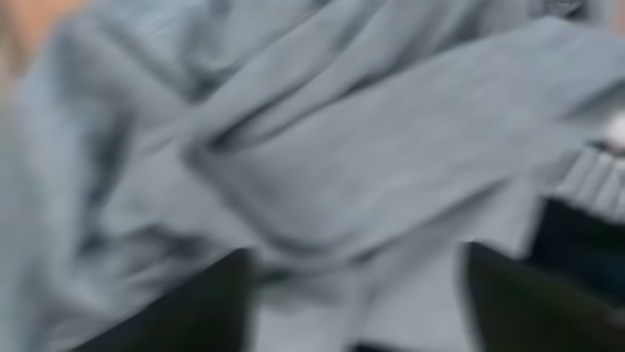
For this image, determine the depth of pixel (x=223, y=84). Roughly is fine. 0.18 meters.
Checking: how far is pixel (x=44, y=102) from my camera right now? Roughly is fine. 0.19 meters.
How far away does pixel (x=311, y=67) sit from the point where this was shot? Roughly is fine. 0.17 meters.
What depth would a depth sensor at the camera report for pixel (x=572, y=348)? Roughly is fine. 0.07 meters.
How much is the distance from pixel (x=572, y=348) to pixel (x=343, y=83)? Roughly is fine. 0.12 meters.
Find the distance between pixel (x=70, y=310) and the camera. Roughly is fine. 0.20 meters.
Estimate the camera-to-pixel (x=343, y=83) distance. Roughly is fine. 0.17 meters.
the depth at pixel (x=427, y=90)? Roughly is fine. 0.18 meters.
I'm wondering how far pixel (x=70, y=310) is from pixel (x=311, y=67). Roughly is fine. 0.14 meters.
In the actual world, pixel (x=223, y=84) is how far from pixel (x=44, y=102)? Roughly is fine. 0.07 meters.
